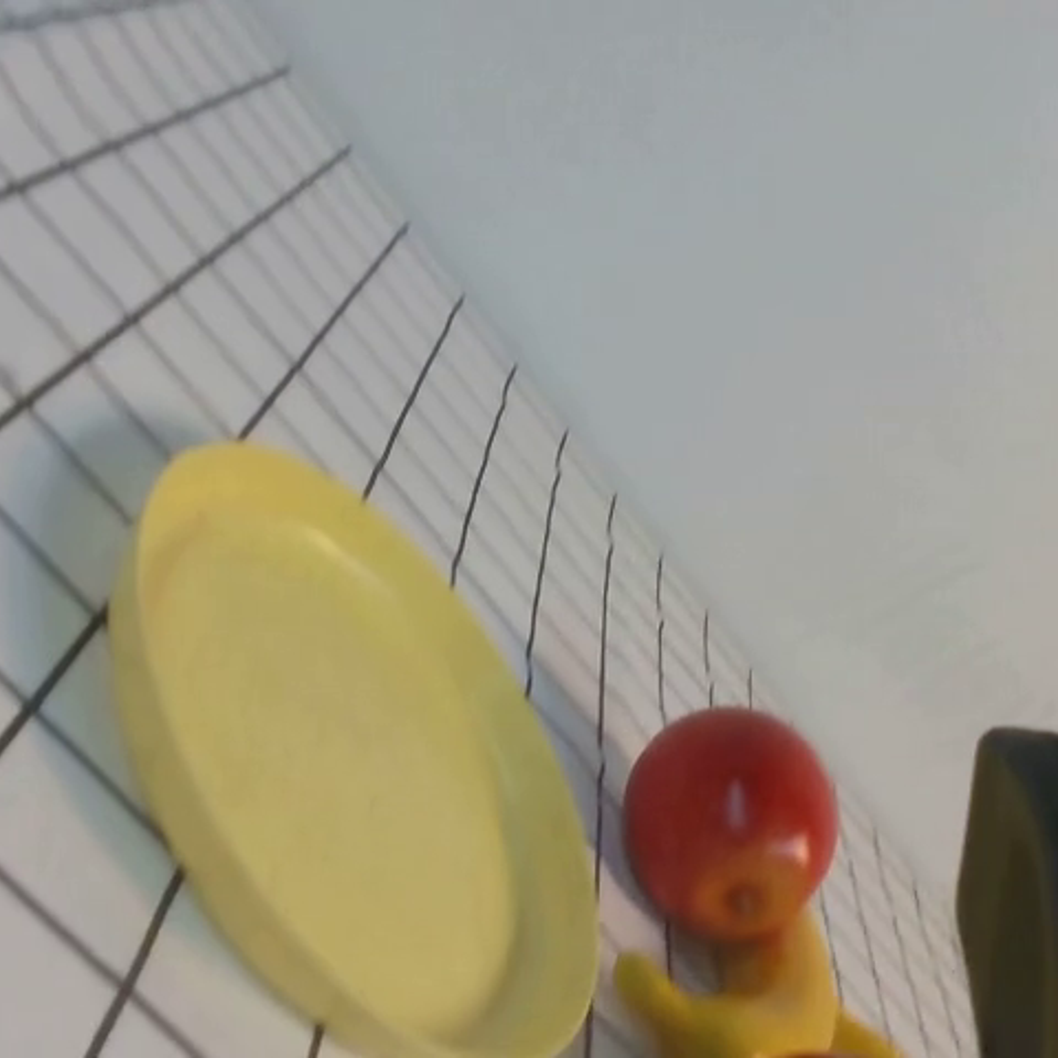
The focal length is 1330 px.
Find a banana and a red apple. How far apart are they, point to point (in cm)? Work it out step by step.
Banana: at (774, 1008), depth ≈ 45.5 cm
Red apple: at (730, 799), depth ≈ 47.2 cm
Difference in the image plane ≈ 6.9 cm
Depth difference = 47.2 − 45.5 = 1.7 cm
Distance = √(difference in the image plane² + depth difference²) = √(6.9² + 1.7²) = 7.1 cm
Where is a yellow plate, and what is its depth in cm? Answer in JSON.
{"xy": [353, 783], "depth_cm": 36.7}
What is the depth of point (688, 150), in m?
0.701
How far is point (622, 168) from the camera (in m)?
0.708
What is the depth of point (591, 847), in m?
0.480
